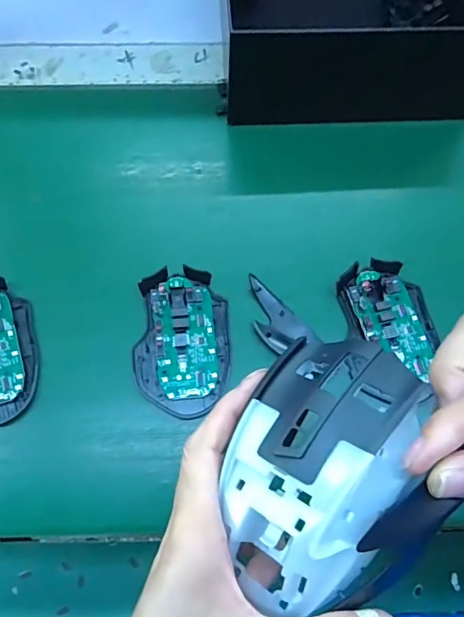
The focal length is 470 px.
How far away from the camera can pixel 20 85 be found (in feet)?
1.529

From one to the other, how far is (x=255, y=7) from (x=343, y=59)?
111 mm

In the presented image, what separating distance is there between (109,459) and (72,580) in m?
0.085

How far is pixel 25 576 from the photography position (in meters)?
0.301

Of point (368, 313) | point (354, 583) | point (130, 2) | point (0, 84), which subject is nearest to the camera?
point (354, 583)

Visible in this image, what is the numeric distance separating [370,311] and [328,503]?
0.231 metres

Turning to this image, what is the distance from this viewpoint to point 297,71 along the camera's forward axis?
17.01 inches

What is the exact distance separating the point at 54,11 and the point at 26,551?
513mm

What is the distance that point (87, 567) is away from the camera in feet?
1.006

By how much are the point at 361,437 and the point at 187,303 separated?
226mm

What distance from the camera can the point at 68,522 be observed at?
1.044 feet

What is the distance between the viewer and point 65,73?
0.474 meters

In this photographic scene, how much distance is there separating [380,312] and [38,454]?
0.281 metres

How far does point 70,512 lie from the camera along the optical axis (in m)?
0.322

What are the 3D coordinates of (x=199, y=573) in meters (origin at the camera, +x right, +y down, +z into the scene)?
(-0.012, 0.097, 0.161)

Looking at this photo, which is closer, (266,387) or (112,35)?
(266,387)

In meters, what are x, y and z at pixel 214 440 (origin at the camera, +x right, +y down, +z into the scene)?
(-0.007, 0.056, 0.189)

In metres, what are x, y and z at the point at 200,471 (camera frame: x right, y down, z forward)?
(-0.013, 0.067, 0.182)

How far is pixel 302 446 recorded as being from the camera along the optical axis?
0.169 metres

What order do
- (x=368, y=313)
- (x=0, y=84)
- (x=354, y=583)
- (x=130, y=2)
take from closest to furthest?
(x=354, y=583)
(x=368, y=313)
(x=0, y=84)
(x=130, y=2)

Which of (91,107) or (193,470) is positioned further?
(91,107)

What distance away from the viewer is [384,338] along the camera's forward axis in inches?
14.29

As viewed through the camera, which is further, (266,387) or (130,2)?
(130,2)
